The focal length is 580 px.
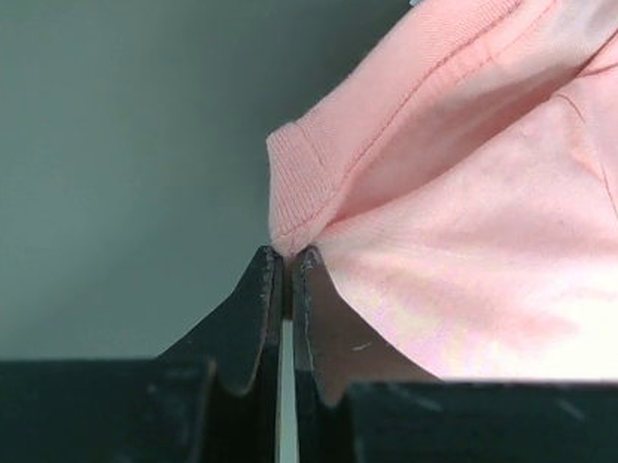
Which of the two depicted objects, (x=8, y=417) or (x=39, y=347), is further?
(x=39, y=347)

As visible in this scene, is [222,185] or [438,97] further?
[222,185]

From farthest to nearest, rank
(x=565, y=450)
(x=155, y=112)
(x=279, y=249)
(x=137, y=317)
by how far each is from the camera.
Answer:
(x=137, y=317) > (x=155, y=112) > (x=279, y=249) > (x=565, y=450)

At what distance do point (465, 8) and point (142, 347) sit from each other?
0.499 feet

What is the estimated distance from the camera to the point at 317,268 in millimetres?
128

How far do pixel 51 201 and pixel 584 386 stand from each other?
0.180 metres

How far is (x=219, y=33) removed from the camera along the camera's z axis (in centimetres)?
16.9

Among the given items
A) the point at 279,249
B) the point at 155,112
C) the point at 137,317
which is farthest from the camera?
the point at 137,317

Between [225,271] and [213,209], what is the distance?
0.023m

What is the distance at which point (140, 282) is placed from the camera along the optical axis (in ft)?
0.646

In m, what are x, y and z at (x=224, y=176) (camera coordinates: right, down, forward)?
(-0.027, -0.018, 0.185)

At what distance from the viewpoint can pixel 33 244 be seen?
7.44 inches

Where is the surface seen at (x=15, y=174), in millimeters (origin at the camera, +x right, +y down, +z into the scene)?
(-94, -18, 180)

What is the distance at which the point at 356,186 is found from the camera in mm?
164

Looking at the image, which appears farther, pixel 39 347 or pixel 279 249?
pixel 39 347

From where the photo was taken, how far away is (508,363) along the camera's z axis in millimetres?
189

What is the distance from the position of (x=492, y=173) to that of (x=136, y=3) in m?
0.114

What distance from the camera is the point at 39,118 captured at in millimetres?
174

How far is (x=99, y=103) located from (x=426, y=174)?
10.1 cm

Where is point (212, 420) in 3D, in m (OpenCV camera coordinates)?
(-0.007, 0.013, 0.042)

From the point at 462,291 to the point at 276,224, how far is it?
0.205ft

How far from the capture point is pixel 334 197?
0.160m

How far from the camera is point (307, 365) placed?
3.09 inches
